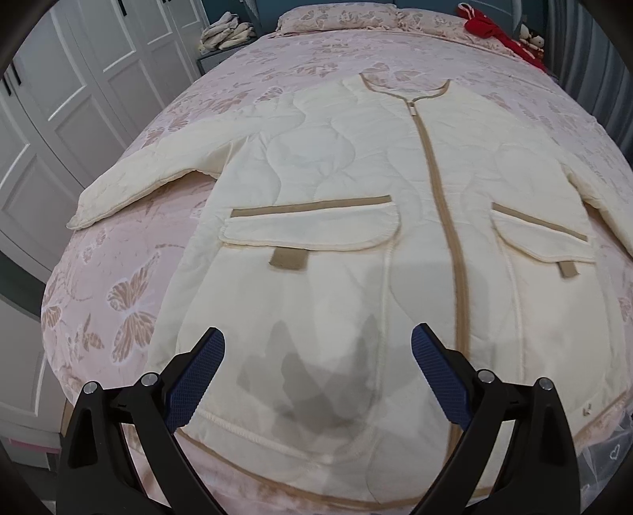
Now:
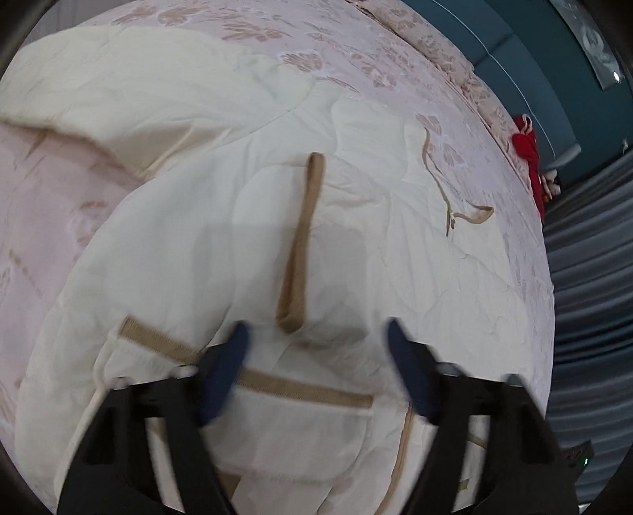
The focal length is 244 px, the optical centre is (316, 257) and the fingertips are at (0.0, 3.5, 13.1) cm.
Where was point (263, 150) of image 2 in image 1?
[267, 135]
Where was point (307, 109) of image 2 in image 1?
[279, 111]
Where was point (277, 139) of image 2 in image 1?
[271, 128]
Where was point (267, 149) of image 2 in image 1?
[269, 133]
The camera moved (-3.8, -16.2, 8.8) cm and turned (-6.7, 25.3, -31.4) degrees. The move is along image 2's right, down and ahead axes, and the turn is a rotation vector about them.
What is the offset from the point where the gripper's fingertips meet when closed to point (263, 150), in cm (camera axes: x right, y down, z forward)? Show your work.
Same point in image 1: (267, 135)
Lens distortion: too large to triangulate
Estimated depth ≈ 14.5 cm
Right of the camera ≈ -3.5 cm
Down from the camera ≈ -6.9 cm
Offset = (right, down, depth) - fingertips = (-3.5, -6.9, 14.5) - (0.0, 3.5, 13.1) = (-3.5, -10.4, 1.4) cm
Would the fingertips close on that exact spot? no
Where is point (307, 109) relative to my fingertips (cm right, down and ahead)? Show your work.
Same point in image 1: (279, 111)
Lens distortion: too large to triangulate
Estimated depth ≈ 18.0 cm
Right of the camera ≈ -0.8 cm
Down from the camera ≈ -12.6 cm
Offset = (right, down, depth) - fingertips = (-0.8, -12.6, 18.0) - (0.0, 3.5, 13.1) = (-0.8, -16.1, 4.9) cm
Would the fingertips close on that exact spot? no
